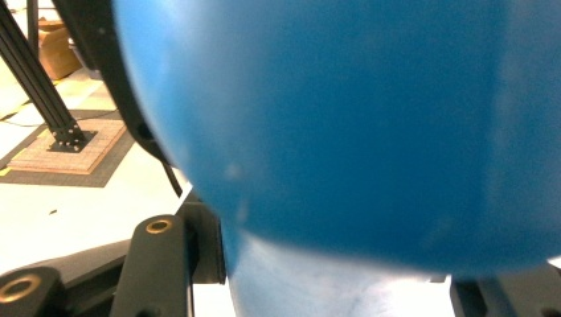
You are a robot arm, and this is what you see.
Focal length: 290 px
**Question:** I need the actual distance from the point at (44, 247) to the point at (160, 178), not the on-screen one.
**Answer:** 0.56 m

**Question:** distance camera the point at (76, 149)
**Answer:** 1.75 m

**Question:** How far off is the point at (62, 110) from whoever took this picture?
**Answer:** 1.86 m

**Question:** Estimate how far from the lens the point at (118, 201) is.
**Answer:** 1.43 m

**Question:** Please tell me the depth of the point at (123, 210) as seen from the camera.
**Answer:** 1.38 m

